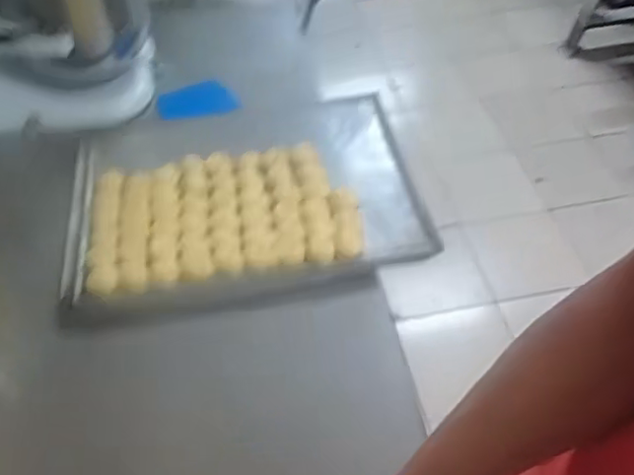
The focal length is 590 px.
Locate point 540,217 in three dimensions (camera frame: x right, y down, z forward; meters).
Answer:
(0.706, -0.064, 1.868)

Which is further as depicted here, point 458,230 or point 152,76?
point 458,230

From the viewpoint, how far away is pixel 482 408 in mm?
407

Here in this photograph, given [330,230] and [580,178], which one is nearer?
[330,230]

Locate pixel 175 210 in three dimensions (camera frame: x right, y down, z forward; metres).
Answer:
(-0.190, -0.036, 0.785)

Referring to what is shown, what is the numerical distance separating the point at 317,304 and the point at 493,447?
13.24 inches

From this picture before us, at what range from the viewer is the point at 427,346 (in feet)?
5.207

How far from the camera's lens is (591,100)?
2185mm

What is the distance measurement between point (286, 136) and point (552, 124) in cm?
152.6

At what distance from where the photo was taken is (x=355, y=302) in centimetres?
70.1

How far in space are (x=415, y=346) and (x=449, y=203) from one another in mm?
516

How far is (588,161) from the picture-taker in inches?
78.53

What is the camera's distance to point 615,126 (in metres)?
2.081

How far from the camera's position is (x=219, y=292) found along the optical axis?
2.349 ft

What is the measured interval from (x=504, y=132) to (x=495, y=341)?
0.839 meters

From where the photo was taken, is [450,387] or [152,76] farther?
[450,387]

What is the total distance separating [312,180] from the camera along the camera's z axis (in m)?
0.807

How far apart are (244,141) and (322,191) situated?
17.7 centimetres

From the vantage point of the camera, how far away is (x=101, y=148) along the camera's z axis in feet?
2.946

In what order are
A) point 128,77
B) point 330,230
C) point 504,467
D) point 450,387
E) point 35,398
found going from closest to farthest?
1. point 504,467
2. point 35,398
3. point 330,230
4. point 128,77
5. point 450,387

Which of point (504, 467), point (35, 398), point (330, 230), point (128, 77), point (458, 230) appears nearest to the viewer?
point (504, 467)

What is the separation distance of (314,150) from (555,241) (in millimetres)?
1270

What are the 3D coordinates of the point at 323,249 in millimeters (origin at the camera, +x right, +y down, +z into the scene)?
(9, 15, 741)
